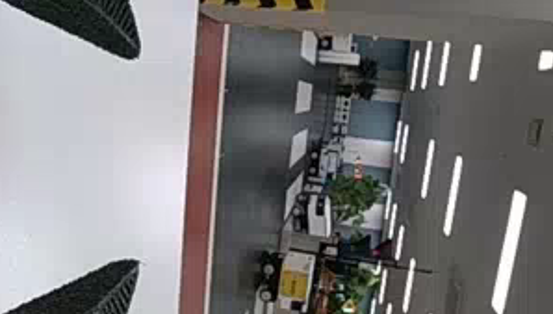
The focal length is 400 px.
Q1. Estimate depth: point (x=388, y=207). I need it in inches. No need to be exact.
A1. ~481 inches

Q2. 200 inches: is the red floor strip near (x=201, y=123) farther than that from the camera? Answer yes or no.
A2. no

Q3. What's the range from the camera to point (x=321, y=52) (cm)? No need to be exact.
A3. ~884 centimeters

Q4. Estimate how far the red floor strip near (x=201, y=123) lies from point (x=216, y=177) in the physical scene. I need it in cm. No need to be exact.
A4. ~59 centimeters

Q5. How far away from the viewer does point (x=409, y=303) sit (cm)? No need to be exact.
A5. ~808 centimeters

